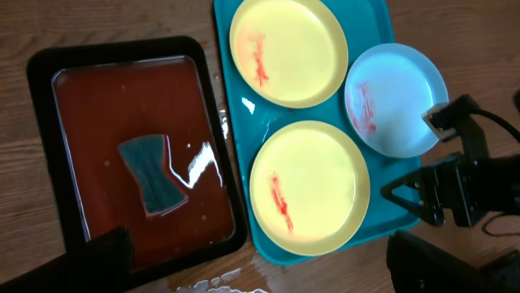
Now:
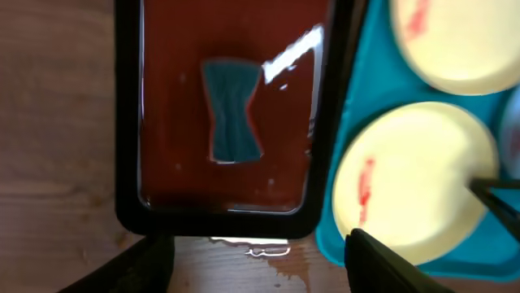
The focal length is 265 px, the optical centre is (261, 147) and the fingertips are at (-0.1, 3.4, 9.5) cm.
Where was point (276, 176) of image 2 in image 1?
[206, 211]
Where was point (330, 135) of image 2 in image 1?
[233, 168]
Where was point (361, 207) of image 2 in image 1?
[284, 216]
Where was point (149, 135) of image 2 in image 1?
[90, 216]
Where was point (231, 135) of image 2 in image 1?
[155, 190]
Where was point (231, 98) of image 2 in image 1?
[146, 163]
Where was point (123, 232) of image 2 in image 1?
out of view
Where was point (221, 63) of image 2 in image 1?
[132, 141]
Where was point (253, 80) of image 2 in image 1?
[160, 146]
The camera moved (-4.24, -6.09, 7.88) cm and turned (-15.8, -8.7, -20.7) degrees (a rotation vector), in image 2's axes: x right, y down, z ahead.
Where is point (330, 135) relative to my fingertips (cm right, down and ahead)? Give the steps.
In image 1: (233, 168)
Lens distortion: small
Without the rotation = (233, 168) rotated by (15.8, 8.7, 20.7) degrees = (280, 92)
Disparity in x = 280 - 330 = -50 px
Pixels from centre = 280 - 261 = 19 px
Depth = (focal length * move right - pixels from centre * move ahead) / disparity = (265 * (-4.24) - 19 * 7.88) / (-50) = (-1123.6 - 149.72) / (-50) = -1273.32 / (-50) = 25.5 cm
Right of the camera = (x - centre x) * depth / focal length = (330 - 261) * 25.5 / 265 = 6.6 cm
Down from the camera = (y - centre y) * depth / focal length = (135 - 147) * 25.5 / 265 = -1.2 cm
Offset = (right, down, depth) - fingertips = (6.6, -1.2, 25.5) - (-0.1, 3.4, 9.5) = (6.7, -4.6, 16.0) cm
Would the fingertips close on that exact spot? no
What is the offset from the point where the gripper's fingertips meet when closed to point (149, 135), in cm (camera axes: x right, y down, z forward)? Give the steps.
In image 1: (90, 216)
Lens distortion: small
Without the rotation = (90, 216) rotated by (15.8, 8.7, 20.7) degrees = (143, 88)
Disparity in y = 88 - 135 = -47 px
Pixels from centre = 88 - 147 = -59 px
Depth = (focal length * move down - pixels from centre * move ahead) / disparity = (265 * (-6.09) - (-59) * 7.88) / (-47) = (-1613.85 - (-464.92)) / (-47) = -1148.93 / (-47) = 24.4 cm
Right of the camera = (x - centre x) * depth / focal length = (149 - 261) * 24.4 / 265 = -10.3 cm
Down from the camera = (y - centre y) * depth / focal length = (135 - 147) * 24.4 / 265 = -1.1 cm
Offset = (right, down, depth) - fingertips = (-10.3, -1.1, 24.4) - (-0.1, 3.4, 9.5) = (-10.2, -4.5, 14.9) cm
Would the fingertips close on that exact spot? no
